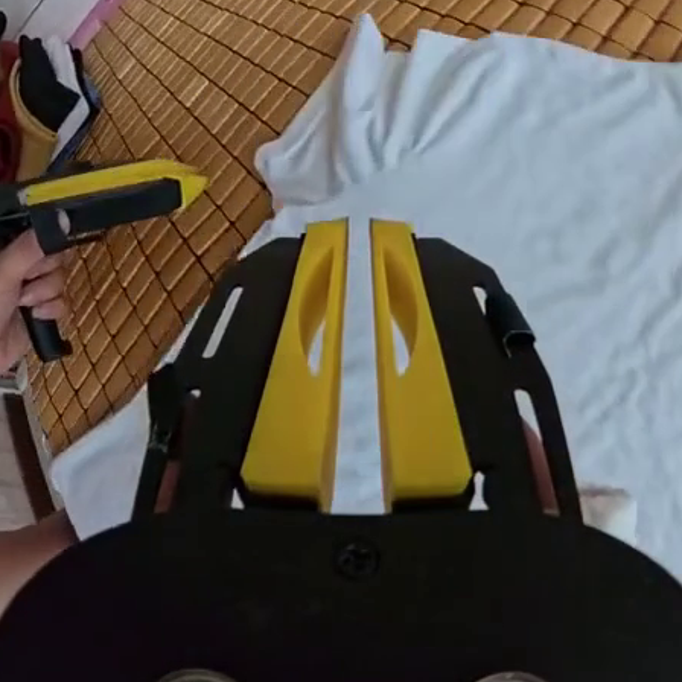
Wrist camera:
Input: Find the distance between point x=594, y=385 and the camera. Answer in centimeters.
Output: The depth is 19.1 centimeters.
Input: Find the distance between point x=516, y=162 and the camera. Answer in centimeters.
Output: The depth is 21.4 centimeters.
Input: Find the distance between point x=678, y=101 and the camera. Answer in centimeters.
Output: The depth is 17.1 centimeters.
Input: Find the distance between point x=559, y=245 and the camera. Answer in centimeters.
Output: The depth is 20.3 centimeters.
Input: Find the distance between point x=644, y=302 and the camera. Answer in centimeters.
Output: The depth is 18.2 centimeters.
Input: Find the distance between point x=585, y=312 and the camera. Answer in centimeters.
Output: The depth is 19.5 centimeters.
